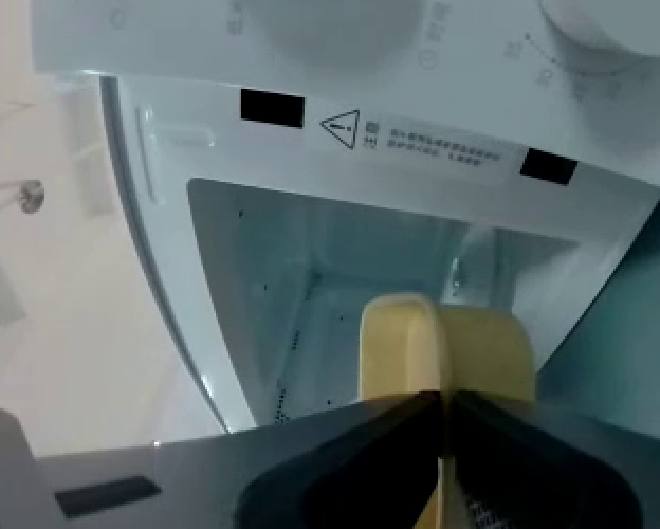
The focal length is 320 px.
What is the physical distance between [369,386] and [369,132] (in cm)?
16.7

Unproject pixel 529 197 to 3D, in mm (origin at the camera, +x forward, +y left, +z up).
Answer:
(105, -76, 26)

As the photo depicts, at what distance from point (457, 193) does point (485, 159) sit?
0.017 meters

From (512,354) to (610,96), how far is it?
0.332ft

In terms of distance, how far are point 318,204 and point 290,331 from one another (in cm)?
16.0

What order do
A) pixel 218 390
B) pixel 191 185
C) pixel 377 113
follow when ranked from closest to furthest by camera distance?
pixel 377 113, pixel 191 185, pixel 218 390

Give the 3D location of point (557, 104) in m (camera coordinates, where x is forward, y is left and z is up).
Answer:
(0.057, -0.051, 0.039)

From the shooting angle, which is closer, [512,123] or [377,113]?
[512,123]

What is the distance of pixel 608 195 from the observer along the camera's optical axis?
0.094m

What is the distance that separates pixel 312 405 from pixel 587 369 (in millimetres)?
279

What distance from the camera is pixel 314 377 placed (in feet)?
1.257

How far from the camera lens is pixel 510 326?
0.115 m

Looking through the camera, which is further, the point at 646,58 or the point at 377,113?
the point at 377,113

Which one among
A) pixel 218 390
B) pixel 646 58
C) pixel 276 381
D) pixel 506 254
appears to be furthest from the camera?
pixel 276 381

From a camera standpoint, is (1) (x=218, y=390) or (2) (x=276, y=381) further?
(2) (x=276, y=381)

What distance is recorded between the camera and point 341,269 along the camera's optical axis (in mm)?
482

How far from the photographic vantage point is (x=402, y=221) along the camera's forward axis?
406 millimetres

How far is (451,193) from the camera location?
0.112 meters

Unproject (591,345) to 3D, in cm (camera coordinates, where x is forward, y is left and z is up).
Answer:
(15.3, -15.8, -5.6)

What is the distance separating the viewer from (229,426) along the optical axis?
0.291 meters

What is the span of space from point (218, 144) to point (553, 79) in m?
0.112

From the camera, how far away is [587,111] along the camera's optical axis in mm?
55

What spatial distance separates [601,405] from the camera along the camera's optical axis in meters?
0.136
